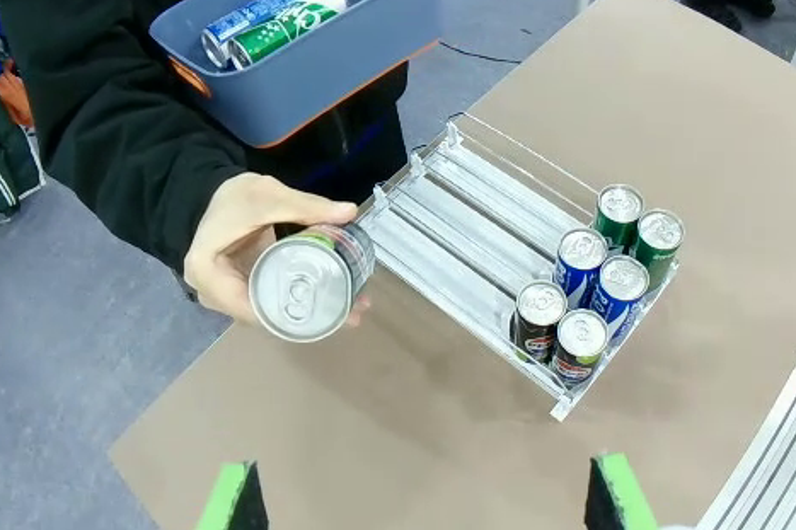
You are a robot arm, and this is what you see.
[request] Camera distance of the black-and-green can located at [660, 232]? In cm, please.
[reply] 62.1 centimeters
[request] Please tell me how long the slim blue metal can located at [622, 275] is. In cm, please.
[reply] 7.0 centimeters
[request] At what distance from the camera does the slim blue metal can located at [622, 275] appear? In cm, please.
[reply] 60.2 centimeters
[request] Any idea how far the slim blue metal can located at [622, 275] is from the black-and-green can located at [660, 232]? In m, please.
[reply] 0.071 meters
